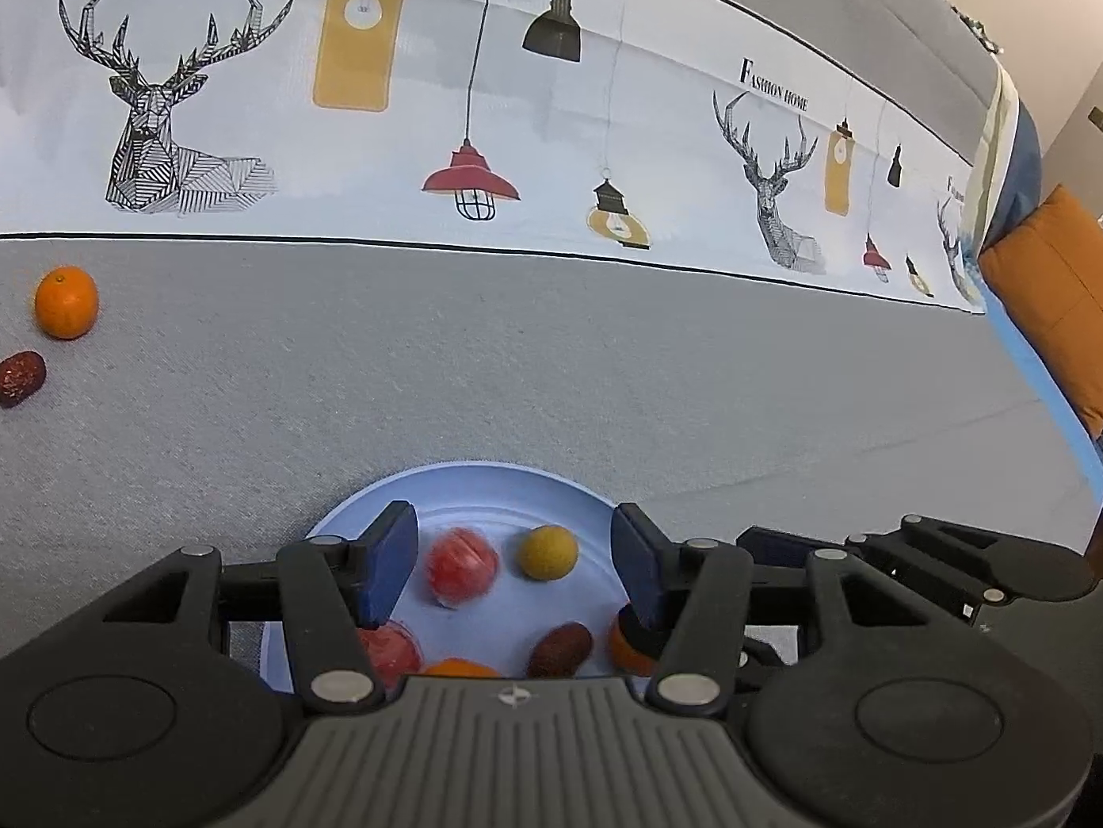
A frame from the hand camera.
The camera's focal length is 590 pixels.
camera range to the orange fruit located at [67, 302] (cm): 23
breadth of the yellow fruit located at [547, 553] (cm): 3
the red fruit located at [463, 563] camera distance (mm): 235
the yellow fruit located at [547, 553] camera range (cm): 26
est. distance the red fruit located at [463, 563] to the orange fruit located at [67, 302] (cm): 23
